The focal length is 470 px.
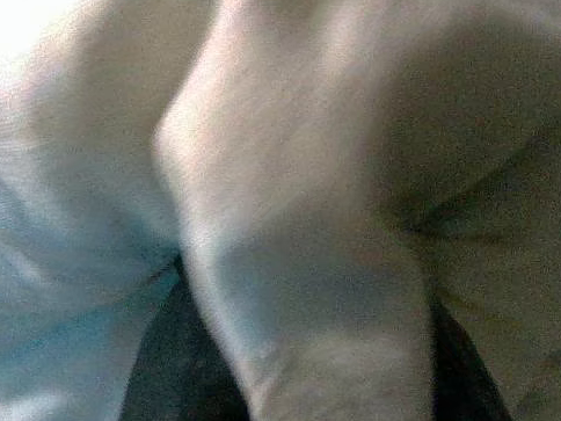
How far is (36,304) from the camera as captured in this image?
0.08m

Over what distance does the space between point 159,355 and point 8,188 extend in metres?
0.03

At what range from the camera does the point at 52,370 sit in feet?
0.29

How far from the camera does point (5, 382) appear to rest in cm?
9.1

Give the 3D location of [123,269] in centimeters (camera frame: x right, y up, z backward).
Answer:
(-2.7, -1.0, -7.9)

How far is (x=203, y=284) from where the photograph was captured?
0.06 meters

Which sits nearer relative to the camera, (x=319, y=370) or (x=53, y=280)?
(x=319, y=370)

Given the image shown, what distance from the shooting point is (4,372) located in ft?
0.30

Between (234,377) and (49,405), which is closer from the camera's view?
(234,377)

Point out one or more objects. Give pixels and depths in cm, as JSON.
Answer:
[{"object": "pillow", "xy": [312, 314], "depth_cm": 5.9}]

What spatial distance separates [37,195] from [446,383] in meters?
0.06

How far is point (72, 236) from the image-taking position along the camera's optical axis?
2.68 inches

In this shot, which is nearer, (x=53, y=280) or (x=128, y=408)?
(x=128, y=408)

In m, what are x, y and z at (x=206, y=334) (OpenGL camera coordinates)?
(-0.009, -0.016, -0.060)

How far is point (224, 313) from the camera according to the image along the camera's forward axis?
2.34 inches

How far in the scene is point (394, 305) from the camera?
0.06 meters

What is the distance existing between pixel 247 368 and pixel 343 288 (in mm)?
16
